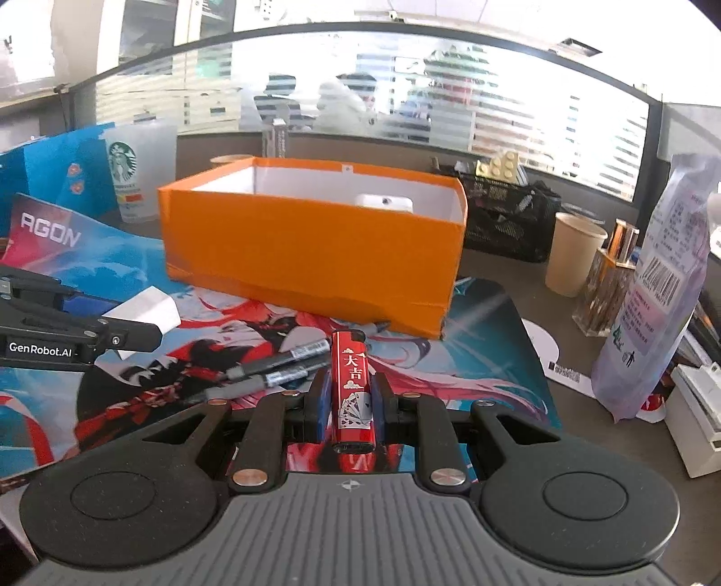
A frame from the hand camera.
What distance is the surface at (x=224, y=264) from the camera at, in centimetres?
29.7 centimetres

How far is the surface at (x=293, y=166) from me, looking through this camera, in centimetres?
43.2 centimetres

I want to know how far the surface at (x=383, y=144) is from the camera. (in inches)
21.1 inches

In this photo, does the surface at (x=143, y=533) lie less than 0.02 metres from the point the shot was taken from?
no

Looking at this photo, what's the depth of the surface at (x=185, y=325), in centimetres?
27.3 centimetres

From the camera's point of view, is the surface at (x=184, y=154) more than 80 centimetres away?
no

